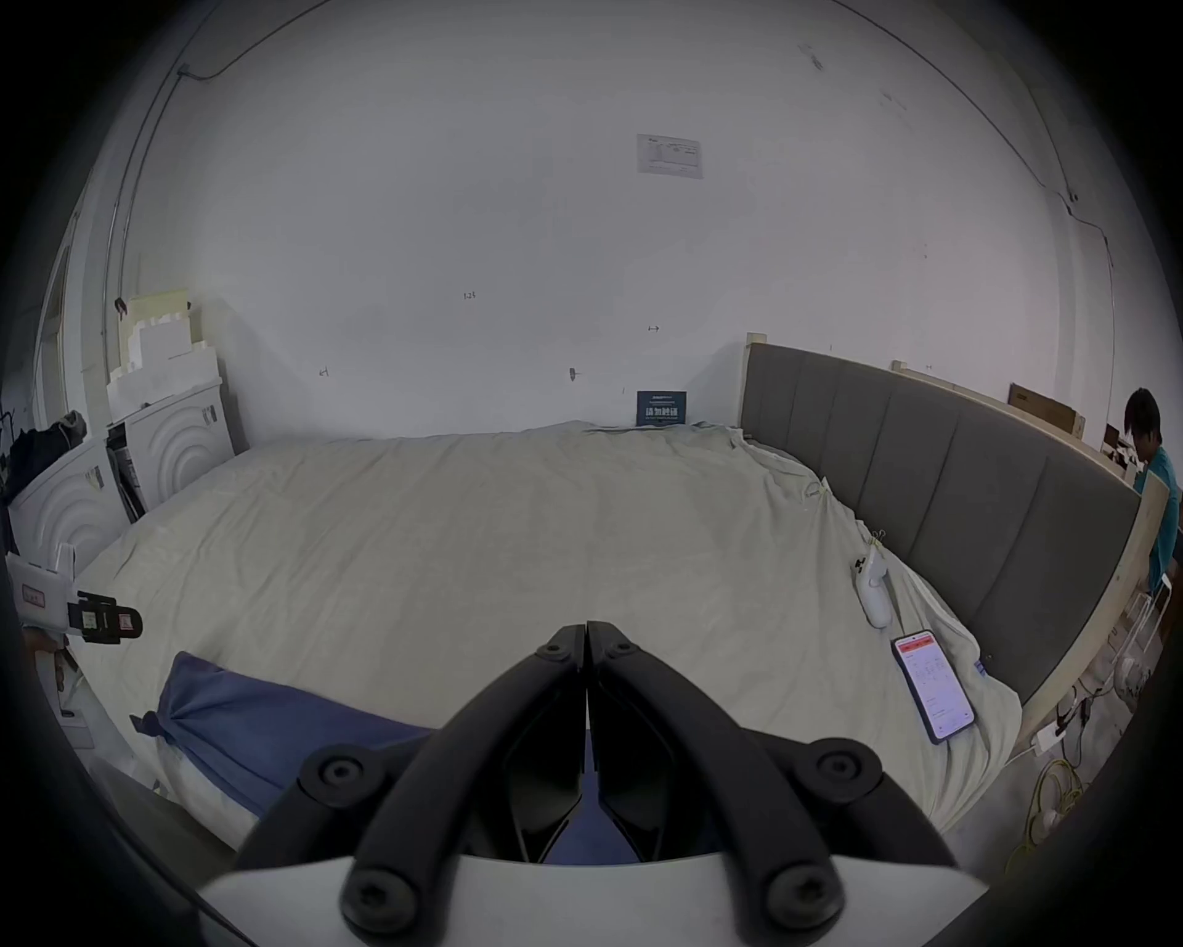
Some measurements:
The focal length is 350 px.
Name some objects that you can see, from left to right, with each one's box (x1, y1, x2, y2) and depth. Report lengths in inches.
1. dark blue sign: [636, 392, 686, 427]; 47.4 in
2. white handheld device: [853, 538, 893, 629]; 15.5 in

